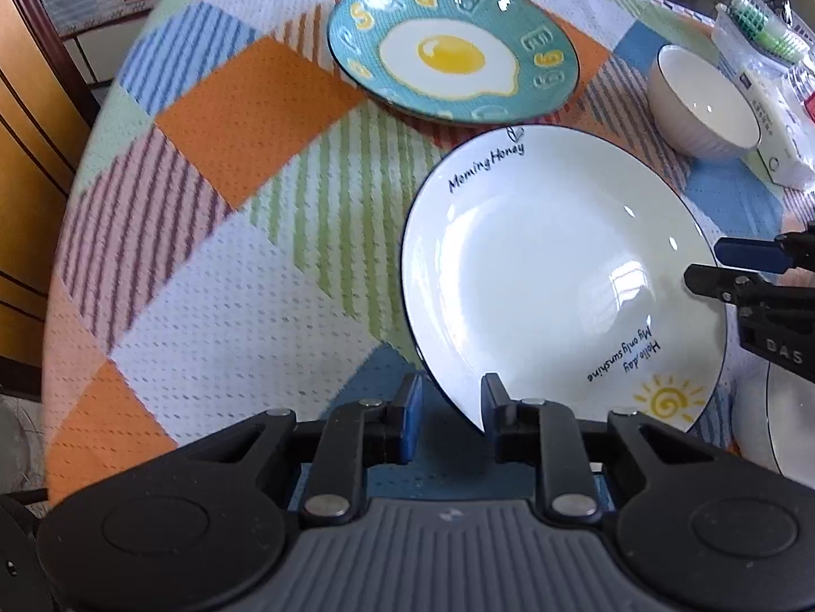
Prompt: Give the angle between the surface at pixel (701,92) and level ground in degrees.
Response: around 42 degrees

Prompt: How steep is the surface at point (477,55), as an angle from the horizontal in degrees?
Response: around 0 degrees

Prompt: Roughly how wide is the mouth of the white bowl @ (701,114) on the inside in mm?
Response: around 111 millimetres

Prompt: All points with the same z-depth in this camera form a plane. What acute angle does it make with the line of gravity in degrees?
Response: around 72 degrees

